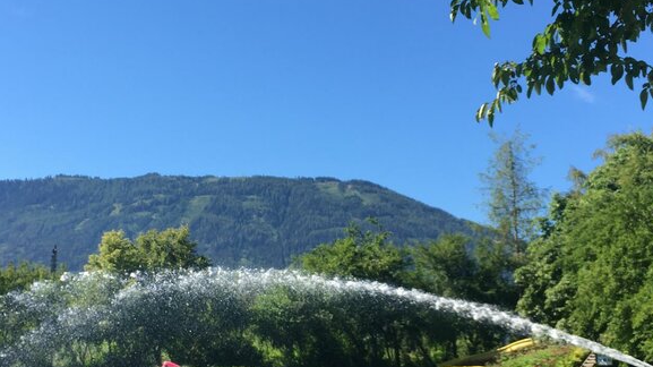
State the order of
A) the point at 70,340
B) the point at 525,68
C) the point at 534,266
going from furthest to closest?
the point at 534,266 > the point at 70,340 > the point at 525,68

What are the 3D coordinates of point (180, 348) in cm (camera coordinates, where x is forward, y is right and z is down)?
(5606, -1068, 1205)

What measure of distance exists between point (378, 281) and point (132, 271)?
2188 centimetres

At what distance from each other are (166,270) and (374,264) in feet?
56.4

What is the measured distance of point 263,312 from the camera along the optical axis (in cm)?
5817

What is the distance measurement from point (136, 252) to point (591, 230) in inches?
1808

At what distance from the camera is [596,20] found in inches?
269

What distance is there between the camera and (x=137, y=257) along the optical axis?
70.4 metres

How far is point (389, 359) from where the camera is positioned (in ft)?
209

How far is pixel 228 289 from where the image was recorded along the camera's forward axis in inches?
2297

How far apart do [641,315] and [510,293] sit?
130 ft

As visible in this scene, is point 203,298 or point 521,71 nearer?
point 521,71

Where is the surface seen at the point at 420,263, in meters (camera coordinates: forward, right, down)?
(68.57, 8.33, 7.10)

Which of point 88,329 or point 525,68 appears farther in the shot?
point 88,329

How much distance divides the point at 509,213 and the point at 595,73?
71467 mm

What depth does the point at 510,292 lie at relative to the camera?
68.2 metres

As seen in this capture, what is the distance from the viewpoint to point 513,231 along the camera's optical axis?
7629cm

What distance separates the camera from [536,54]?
7218 millimetres

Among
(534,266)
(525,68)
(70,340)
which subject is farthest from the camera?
(534,266)

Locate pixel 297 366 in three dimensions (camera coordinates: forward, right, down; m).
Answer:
(59.52, -2.29, 14.19)

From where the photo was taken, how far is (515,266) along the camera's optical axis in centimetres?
7004

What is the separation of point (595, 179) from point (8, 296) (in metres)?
44.2
